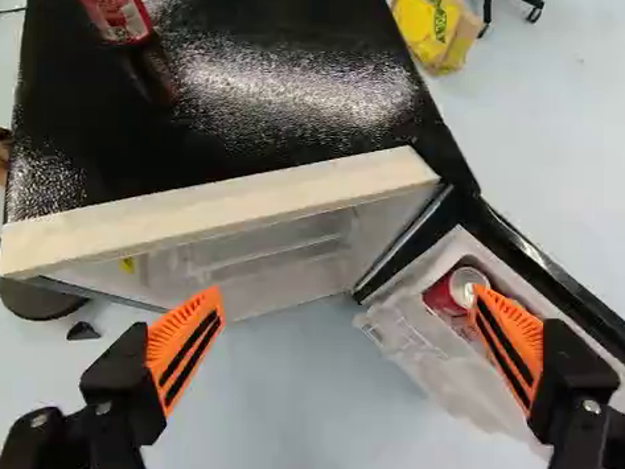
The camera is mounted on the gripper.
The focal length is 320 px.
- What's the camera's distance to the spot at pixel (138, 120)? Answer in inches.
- 14.3in
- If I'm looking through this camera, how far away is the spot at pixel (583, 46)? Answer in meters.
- 1.538m
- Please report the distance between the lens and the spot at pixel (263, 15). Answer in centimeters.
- 42.3cm
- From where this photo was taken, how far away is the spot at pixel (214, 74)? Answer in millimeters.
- 386mm
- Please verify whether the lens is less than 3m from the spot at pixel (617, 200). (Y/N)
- Y
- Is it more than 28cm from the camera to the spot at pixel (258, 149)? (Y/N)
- Y
